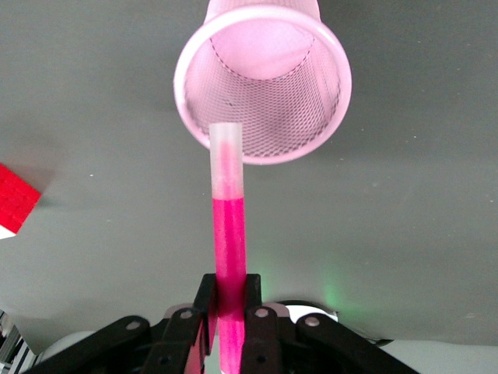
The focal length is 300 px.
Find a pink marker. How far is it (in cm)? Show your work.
Pixel: (226, 135)
Edges: (214, 248), (245, 247)
Size in the image = √((245 − 214)² + (248 − 247)²) = 31 px
True size ≈ 1.5 cm
Depth = focal length × true size ÷ size in the image = 300 × 1.5 ÷ 31 = 14.5 cm
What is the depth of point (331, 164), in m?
0.320
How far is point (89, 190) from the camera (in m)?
0.364
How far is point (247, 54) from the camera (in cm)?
22.8
